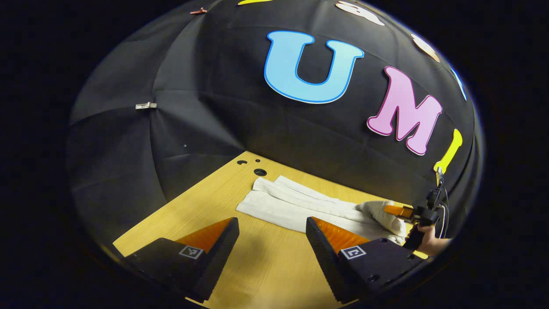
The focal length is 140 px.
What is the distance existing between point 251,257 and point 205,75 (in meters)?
0.744

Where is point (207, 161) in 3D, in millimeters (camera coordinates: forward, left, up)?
(691, 361, -39)

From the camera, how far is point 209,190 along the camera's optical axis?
39.3cm

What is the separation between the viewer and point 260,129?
1.880 ft

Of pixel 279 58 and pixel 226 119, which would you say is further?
pixel 226 119

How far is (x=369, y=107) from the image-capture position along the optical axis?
375 millimetres

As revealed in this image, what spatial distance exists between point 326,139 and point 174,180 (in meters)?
0.770

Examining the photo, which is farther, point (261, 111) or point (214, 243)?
point (261, 111)

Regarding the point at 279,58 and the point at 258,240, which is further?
the point at 279,58

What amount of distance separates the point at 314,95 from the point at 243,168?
416 mm

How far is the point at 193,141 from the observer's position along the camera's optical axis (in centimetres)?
61.0

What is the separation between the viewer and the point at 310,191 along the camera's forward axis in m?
0.512

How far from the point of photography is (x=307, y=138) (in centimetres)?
52.4

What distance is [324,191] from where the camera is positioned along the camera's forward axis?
533mm

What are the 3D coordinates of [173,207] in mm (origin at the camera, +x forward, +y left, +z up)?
(283, 275, -163)

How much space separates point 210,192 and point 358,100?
59.1 cm

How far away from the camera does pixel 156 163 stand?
50.5 cm
